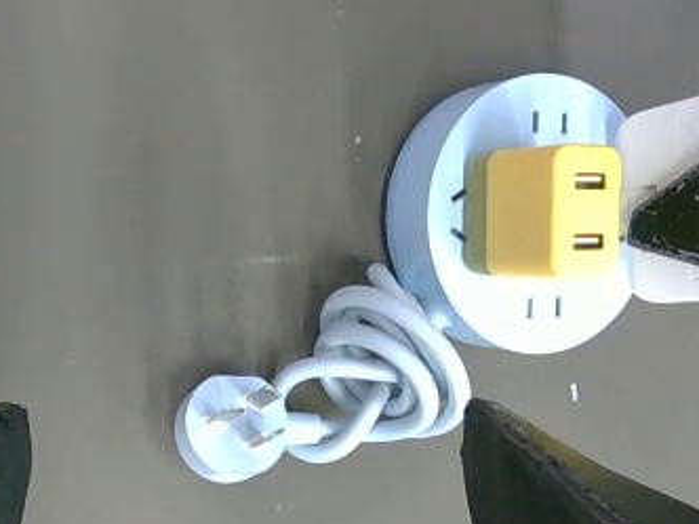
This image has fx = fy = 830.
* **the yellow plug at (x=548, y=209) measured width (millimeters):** 47
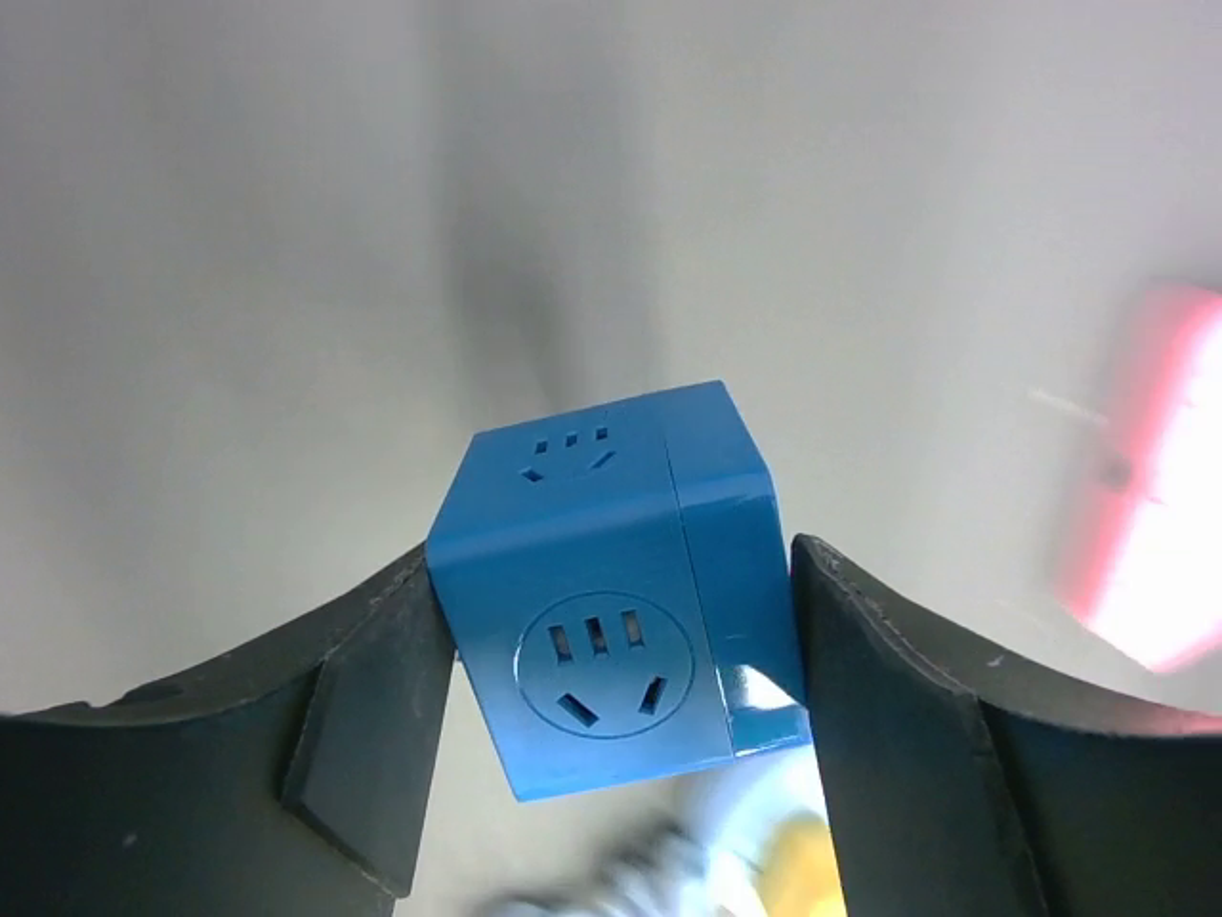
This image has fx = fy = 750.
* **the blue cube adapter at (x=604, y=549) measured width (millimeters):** 58
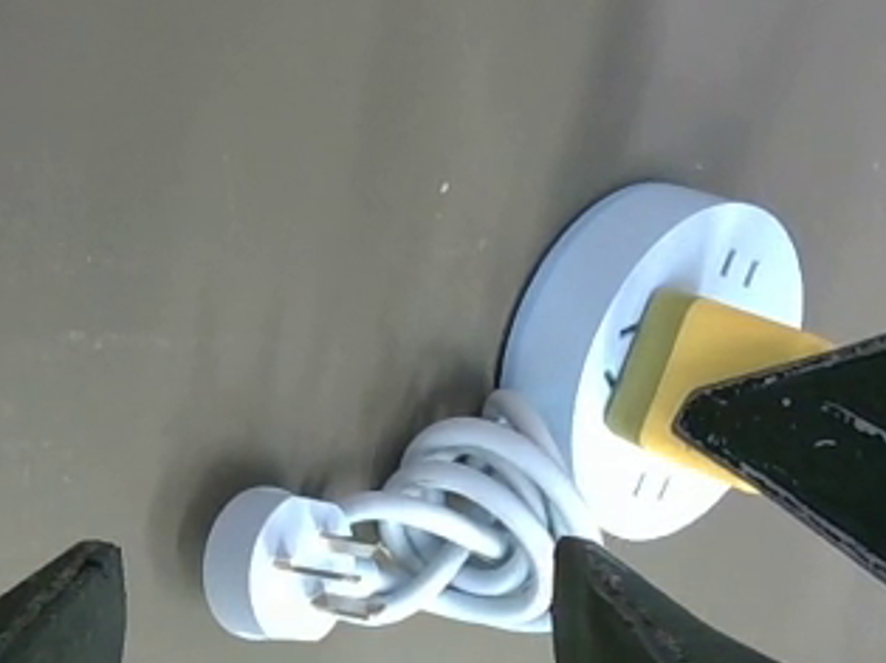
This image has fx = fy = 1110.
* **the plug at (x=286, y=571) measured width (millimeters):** 42
